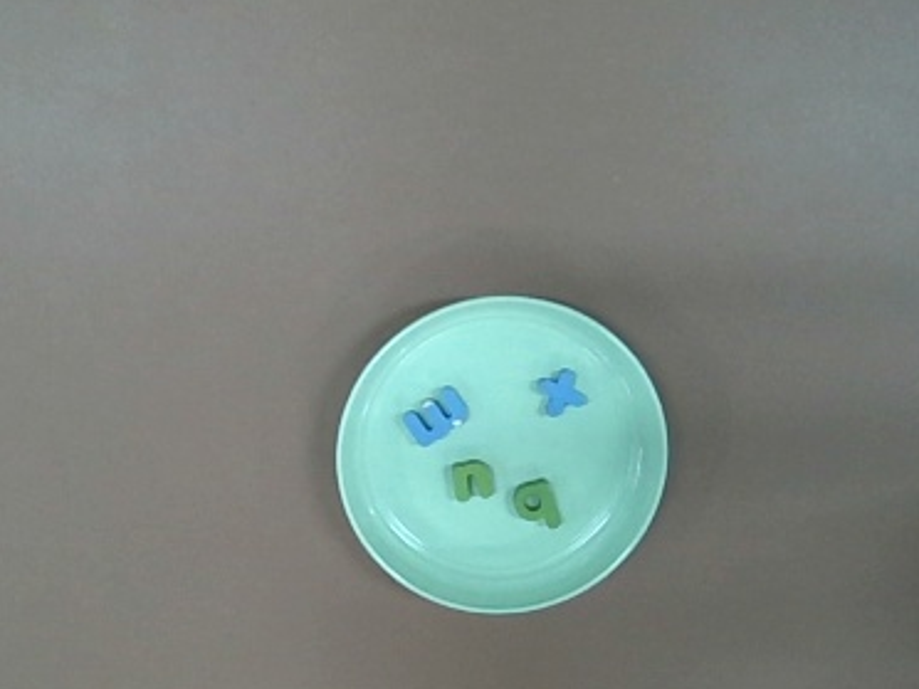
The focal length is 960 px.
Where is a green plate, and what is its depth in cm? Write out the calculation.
Position in the image: (502, 458)
Edge pixels: (337, 455), (665, 455)
Size in pixels = 665 - 337 = 328 px
Real size ≈ 20.0 cm
Distance = focal length * real size / size in pixels = 960 * 20.0 / 328 = 58.5 cm
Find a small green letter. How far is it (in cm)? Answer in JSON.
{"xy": [534, 502], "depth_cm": 60.4}
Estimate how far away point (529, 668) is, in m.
0.639
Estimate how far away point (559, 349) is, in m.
0.586
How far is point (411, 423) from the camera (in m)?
0.596
